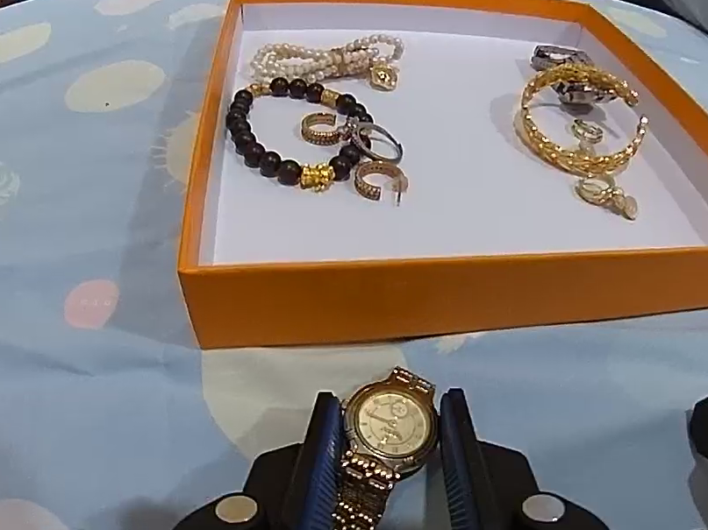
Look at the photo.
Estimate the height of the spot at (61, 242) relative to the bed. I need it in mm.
0
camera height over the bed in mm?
126
